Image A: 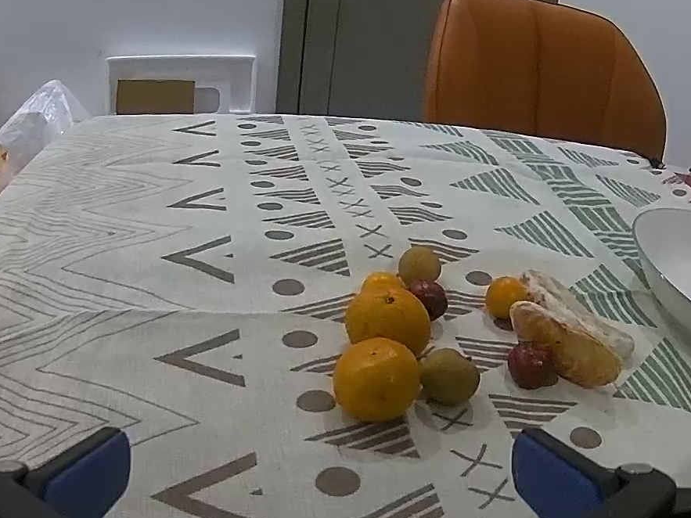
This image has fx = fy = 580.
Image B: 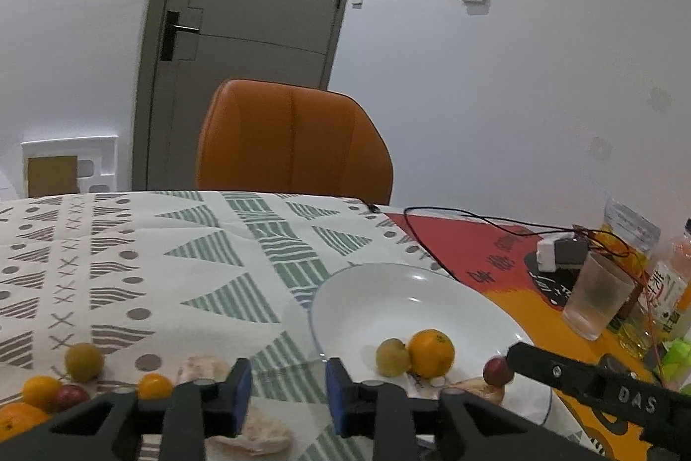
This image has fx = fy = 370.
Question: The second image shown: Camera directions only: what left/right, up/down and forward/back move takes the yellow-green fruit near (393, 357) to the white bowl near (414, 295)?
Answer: right: 44 millimetres, then up: 40 millimetres, then forward: 86 millimetres

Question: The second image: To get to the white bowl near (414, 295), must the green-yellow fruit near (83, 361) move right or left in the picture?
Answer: right

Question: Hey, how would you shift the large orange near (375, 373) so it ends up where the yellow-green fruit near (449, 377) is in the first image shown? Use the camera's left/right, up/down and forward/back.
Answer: right: 36 millimetres, then down: 5 millimetres, then forward: 19 millimetres

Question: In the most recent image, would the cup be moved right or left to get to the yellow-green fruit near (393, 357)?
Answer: left

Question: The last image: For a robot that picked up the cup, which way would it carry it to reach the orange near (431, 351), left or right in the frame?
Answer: left

